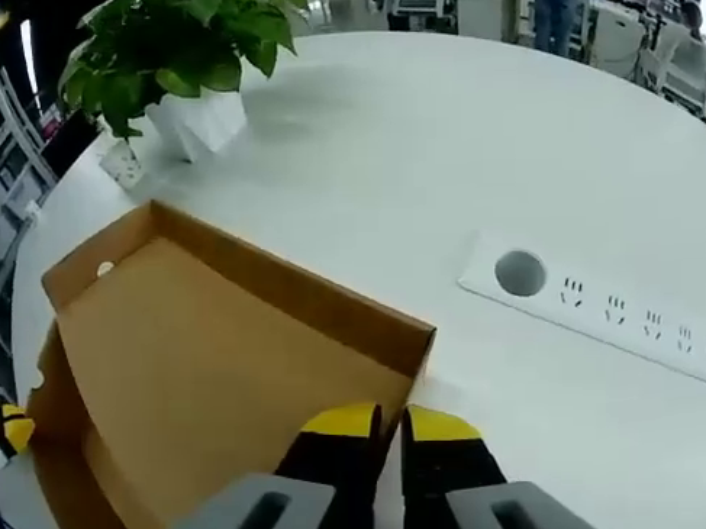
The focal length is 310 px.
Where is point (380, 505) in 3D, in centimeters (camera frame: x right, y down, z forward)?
(1.2, 15.0, 14.8)

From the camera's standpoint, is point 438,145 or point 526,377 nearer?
point 526,377

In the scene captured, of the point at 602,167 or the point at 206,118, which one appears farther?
the point at 206,118

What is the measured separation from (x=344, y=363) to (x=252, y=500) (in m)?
0.120

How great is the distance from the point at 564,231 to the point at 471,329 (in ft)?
0.421

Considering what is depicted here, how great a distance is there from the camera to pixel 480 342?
7.55 inches

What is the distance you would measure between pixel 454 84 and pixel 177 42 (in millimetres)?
394

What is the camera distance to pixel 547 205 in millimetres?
239

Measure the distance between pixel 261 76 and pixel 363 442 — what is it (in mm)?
730

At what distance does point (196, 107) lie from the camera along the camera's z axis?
0.345 metres

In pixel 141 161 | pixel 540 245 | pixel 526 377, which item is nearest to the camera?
pixel 526 377

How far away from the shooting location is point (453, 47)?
0.497m

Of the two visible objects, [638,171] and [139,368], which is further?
[638,171]

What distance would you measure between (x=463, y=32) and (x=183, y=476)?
3.064m

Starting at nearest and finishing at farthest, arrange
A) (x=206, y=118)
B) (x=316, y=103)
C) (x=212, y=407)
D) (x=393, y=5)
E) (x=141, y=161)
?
(x=212, y=407), (x=206, y=118), (x=316, y=103), (x=141, y=161), (x=393, y=5)

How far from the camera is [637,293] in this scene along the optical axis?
6.76 inches

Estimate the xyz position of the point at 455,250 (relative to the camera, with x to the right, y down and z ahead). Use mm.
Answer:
(82, -12, 236)

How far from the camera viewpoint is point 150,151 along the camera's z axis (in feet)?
1.707

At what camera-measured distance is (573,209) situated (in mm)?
230

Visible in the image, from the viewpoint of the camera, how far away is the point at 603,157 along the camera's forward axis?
258 mm

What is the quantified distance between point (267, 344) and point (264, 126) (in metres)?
0.362

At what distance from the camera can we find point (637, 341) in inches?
6.03

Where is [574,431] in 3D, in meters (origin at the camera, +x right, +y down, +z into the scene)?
(0.141, 0.112, 0.140)
